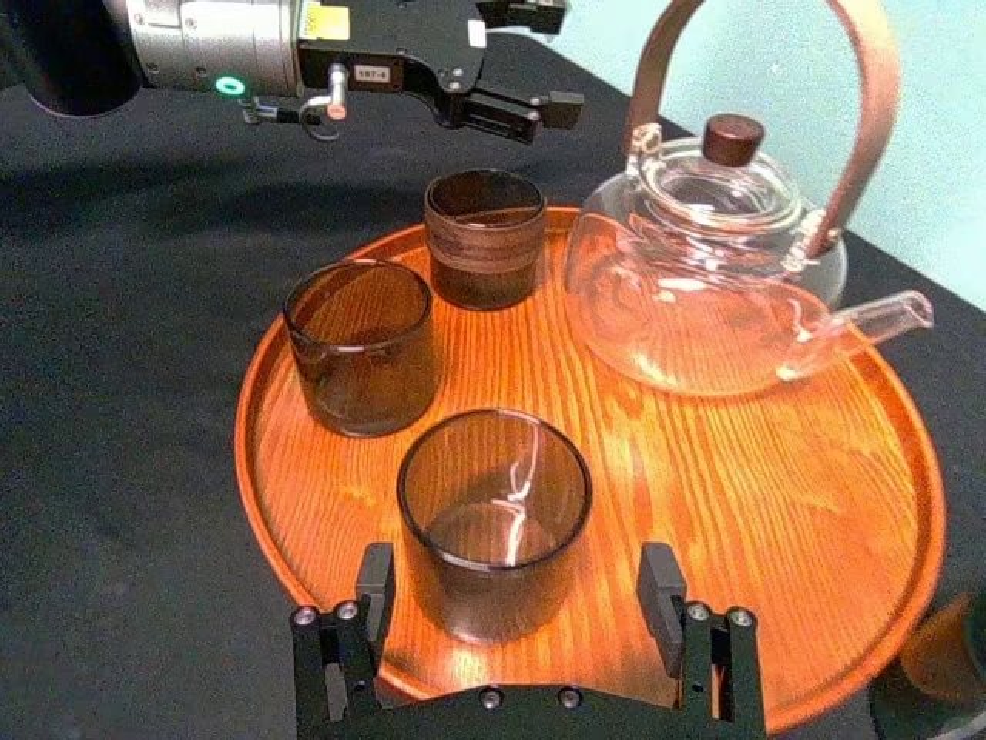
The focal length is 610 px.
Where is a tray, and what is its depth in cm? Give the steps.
Pixel: (826, 540)
Edge pixels: (237, 430), (941, 493)
Apparent size = sqrt((941 - 237)**2 + (493 - 430)**2) = 707 px
Actual size ~ 31.6 cm
Distance from the camera = focal length * actual size / apparent size = 610 * 31.6 / 707 = 27.3 cm
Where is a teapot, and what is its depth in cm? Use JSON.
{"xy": [706, 270], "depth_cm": 27.9}
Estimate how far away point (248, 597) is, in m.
0.238
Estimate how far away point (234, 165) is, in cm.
50.4
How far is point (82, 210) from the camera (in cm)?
44.8
